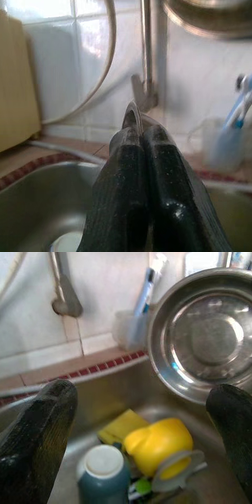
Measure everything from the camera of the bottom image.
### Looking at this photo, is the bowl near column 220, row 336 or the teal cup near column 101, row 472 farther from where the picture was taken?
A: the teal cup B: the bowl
A

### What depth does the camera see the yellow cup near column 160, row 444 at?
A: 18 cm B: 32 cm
B

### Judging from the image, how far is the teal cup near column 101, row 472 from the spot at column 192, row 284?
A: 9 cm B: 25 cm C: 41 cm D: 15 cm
B

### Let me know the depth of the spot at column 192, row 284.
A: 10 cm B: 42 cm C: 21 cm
C

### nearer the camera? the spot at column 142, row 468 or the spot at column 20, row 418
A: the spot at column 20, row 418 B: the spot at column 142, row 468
A

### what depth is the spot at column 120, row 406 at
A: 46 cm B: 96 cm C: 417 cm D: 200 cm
A

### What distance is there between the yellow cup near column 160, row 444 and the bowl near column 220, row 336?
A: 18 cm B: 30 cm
A

